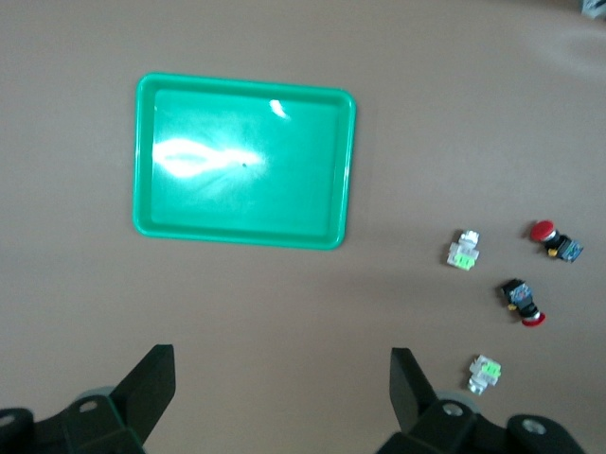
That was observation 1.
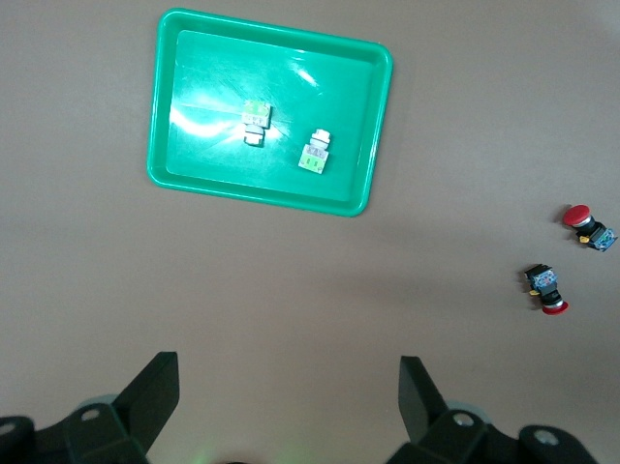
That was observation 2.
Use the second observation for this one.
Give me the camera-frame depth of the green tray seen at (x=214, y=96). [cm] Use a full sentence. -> The depth at the green tray seen at (x=214, y=96) is 56.3 centimetres.
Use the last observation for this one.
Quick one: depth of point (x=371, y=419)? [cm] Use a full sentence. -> As far as I can tell, point (x=371, y=419) is 67.5 centimetres from the camera.
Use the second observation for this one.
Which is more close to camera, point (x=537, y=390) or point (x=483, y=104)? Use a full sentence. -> The nearer to the camera, of point (x=537, y=390) and point (x=483, y=104), is point (x=483, y=104).
